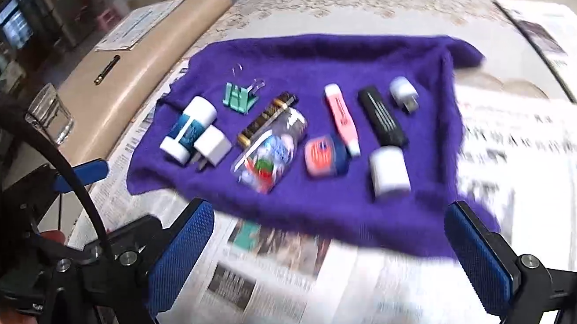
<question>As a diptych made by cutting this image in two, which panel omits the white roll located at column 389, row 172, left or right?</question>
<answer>Left</answer>
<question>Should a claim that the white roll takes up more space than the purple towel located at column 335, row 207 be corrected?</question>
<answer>Yes</answer>
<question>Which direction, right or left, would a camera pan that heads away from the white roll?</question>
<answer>Left</answer>
